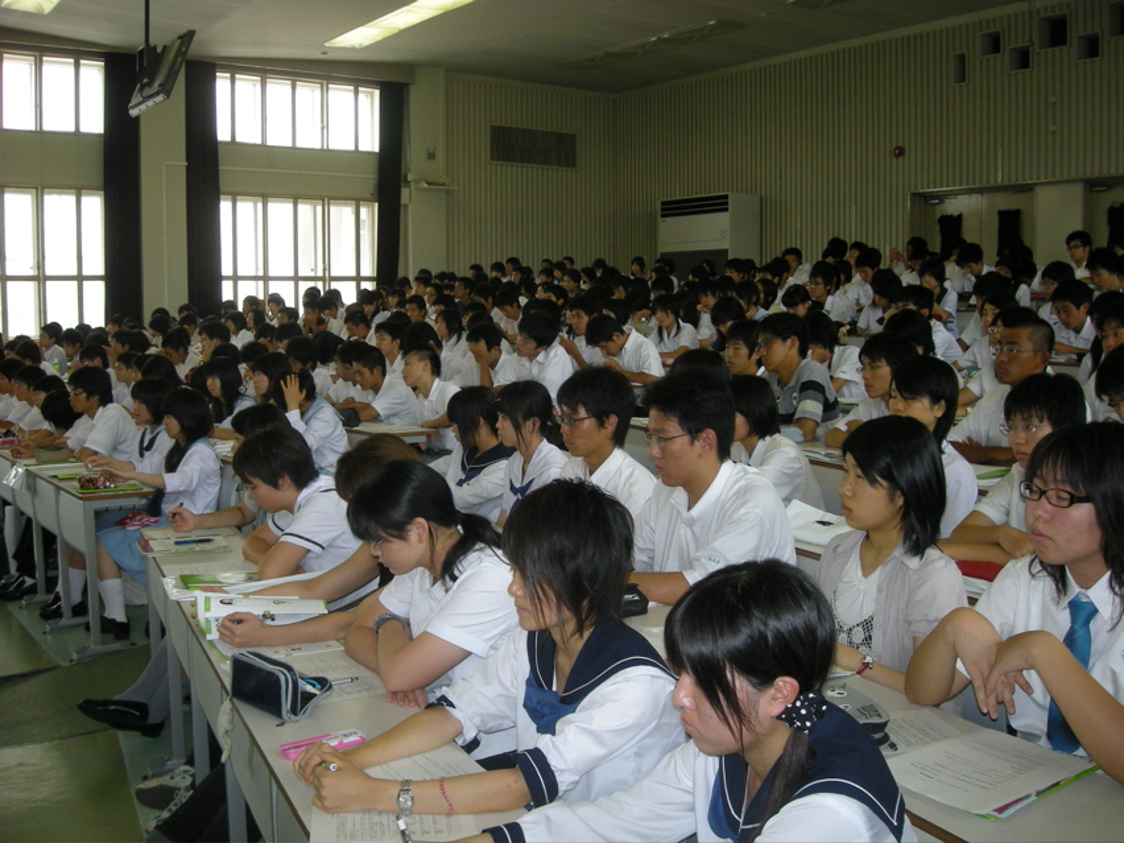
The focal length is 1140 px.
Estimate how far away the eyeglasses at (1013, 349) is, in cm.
390.0
